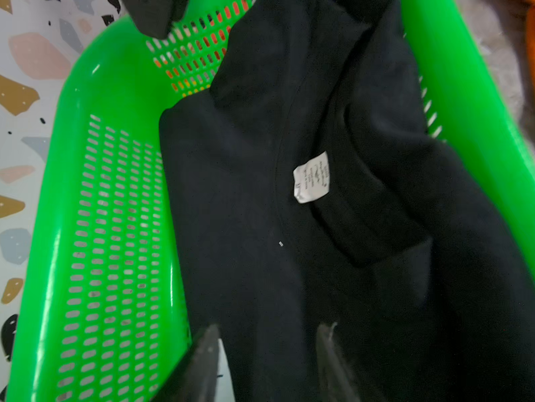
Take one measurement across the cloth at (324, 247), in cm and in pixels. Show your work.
True size ≈ 18.7 cm
Edges: (188, 314), (470, 177)
Size in the image = sqrt((470 - 188)^2 + (314 - 177)^2) = 314 px
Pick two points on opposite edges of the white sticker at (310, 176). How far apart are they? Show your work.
True size ≈ 2.8 cm
Edges: (309, 160), (313, 200)
Size in the image = sqrt((313 - 309)^2 + (200 - 160)^2) = 40 px
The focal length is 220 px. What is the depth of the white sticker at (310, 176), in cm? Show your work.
Depth = focal length * true size / size in the image = 220 * 2.8 / 40 = 15.4 cm
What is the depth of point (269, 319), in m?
0.159
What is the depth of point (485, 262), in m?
0.079
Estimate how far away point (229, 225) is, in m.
0.184
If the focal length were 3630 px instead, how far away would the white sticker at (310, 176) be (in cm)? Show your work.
Depth = focal length * true size / size in the image = 3630 * 2.8 / 40 = 254.1 cm
